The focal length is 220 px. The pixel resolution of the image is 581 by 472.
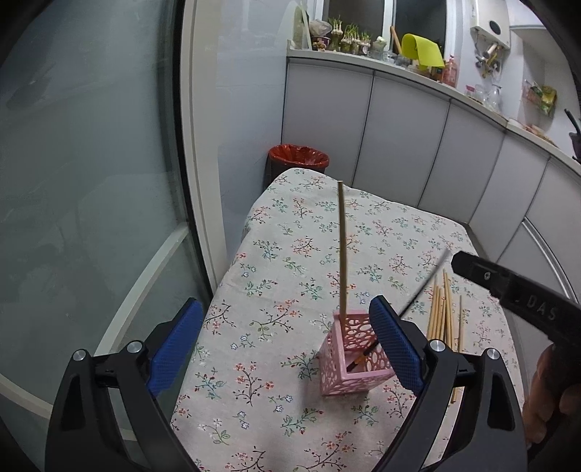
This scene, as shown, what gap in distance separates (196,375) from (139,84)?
1.060 ft

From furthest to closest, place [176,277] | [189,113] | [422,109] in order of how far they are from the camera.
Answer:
[422,109] > [176,277] > [189,113]

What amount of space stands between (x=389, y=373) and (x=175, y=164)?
0.978ft

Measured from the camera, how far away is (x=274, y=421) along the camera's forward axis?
0.20 metres

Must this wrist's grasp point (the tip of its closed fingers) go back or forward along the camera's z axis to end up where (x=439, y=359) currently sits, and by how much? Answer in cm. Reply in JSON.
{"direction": "back", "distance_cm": 7.2}

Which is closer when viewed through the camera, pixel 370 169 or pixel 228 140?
pixel 228 140

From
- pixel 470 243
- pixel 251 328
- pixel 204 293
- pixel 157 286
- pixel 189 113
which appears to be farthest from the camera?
pixel 470 243

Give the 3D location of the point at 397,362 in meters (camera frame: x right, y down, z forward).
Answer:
(0.047, 0.052, 0.076)

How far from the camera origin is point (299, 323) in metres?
0.31

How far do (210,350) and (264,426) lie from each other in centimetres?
12.2

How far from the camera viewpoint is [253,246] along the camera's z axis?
391 mm

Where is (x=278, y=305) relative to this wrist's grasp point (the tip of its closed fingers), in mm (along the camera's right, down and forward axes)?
(-11, 65, 201)

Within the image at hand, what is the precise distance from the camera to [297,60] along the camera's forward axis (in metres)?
0.78

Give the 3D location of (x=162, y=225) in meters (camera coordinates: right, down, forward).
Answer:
(-0.137, -0.016, 0.222)

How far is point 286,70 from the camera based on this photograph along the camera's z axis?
819 mm

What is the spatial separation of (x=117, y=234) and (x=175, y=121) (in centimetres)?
12.0

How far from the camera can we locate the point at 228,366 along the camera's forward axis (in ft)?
0.81

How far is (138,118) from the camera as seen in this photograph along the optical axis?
143mm

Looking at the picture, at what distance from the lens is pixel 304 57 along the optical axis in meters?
0.75

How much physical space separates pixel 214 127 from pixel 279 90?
0.78m

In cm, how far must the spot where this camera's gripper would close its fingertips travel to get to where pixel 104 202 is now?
16.0

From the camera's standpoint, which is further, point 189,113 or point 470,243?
point 470,243

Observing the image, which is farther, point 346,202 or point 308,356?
point 346,202

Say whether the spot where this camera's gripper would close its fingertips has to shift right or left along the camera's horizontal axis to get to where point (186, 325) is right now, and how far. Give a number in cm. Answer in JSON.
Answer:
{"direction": "left", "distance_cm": 4.6}

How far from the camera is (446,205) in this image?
1026mm

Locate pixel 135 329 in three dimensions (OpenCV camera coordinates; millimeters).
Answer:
(-146, 86, 168)

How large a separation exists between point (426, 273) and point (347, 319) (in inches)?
11.49
